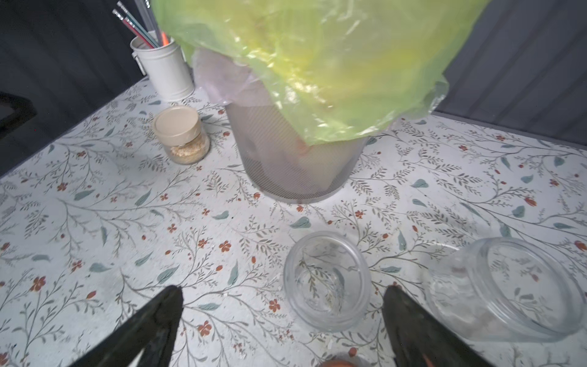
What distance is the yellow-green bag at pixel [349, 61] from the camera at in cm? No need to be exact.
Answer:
13 centimeters.
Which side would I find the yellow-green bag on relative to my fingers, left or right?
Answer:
Right.
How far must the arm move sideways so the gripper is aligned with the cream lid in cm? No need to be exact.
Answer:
Left: 19 centimeters.
